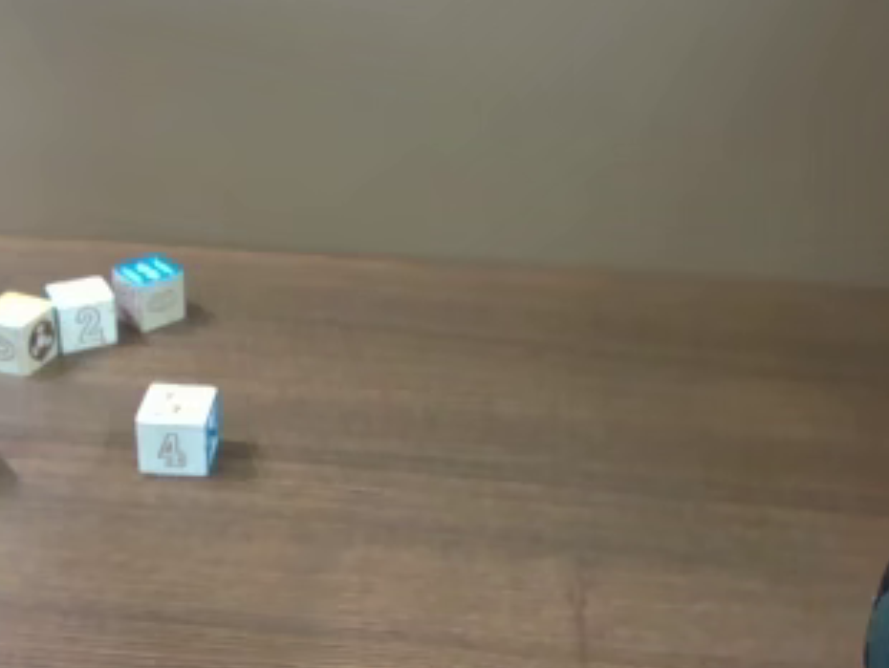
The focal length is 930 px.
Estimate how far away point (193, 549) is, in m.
0.371
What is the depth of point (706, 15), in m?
0.575
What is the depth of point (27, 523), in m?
0.376
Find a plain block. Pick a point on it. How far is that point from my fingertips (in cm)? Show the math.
Where the fingertips would meet: at (419, 602), depth ≈ 9.5 cm
Plain block: at (81, 296), depth ≈ 49.7 cm
Forward = object depth − fingertip depth = 49.7 − 9.5 = 40.2 cm
Right of the fingertips ≈ -18.2 cm
Down from the fingertips ≈ -1.6 cm
Total distance = √(forward² + right² + down²) = √(40.2² + (-18.2)² + (-1.6)²) = 44.2 cm
